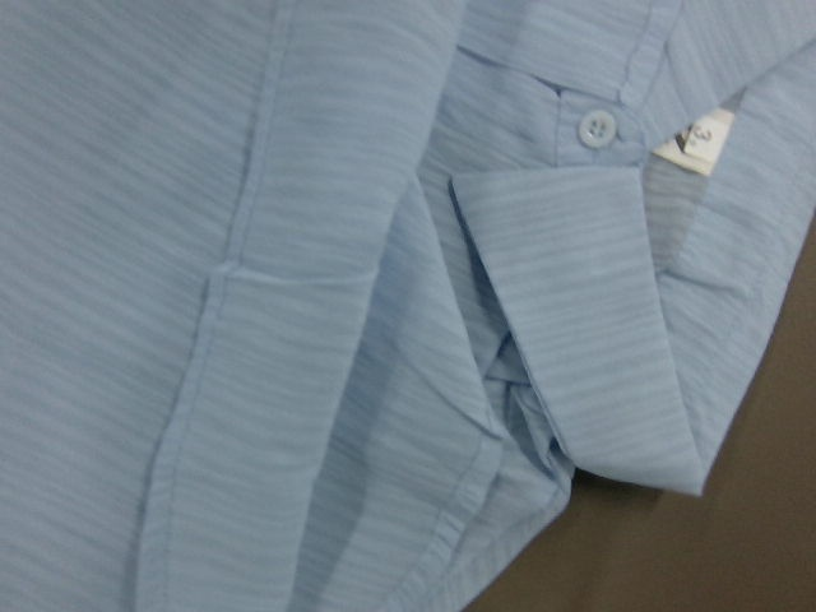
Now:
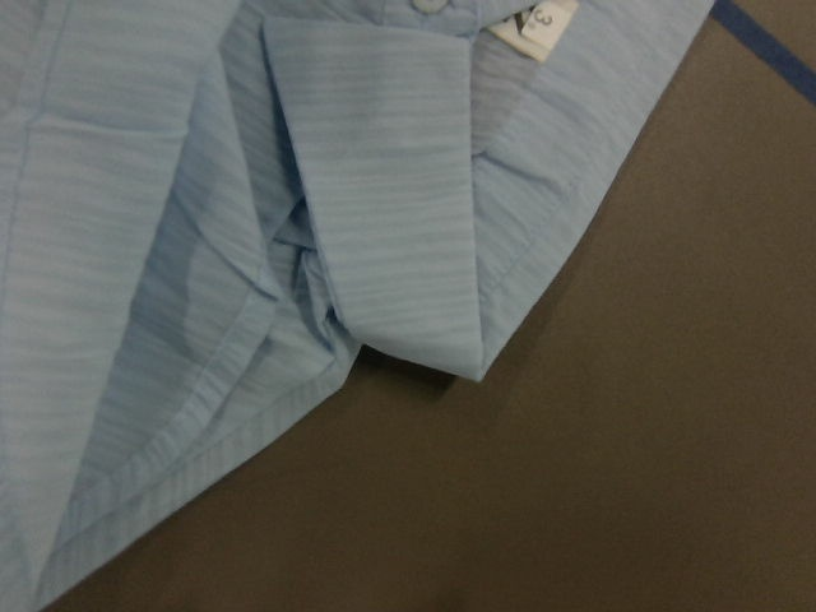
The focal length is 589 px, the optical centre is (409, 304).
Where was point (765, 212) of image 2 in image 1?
out of view
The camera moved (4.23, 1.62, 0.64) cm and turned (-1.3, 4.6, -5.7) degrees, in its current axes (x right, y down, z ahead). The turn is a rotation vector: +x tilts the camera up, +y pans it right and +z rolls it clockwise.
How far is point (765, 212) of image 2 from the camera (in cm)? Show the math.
Same point in image 1: out of view, so can't triangulate
Depth by eye ≈ 22.0 cm
